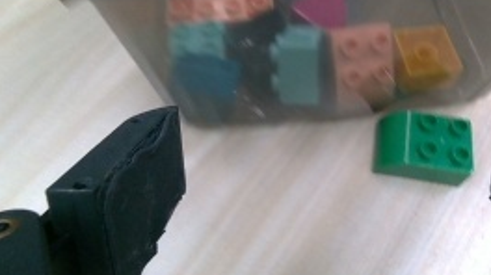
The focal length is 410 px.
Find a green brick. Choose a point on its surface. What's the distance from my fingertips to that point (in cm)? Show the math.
Where the fingertips would meet: pixel (337, 136), depth ≈ 11.4 cm
Green brick: pixel (424, 147), depth ≈ 20.8 cm
Forward = object depth − fingertip depth = 20.8 − 11.4 = 9.4 cm
Right of the fingertips ≈ 5.3 cm
Down from the fingertips ≈ 1.2 cm
Straight-line distance = √(forward² + right² + down²) = √(9.4² + 5.3² + 1.2²) = 10.9 cm
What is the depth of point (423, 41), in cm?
17.3
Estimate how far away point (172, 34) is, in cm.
15.4
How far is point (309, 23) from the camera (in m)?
0.152
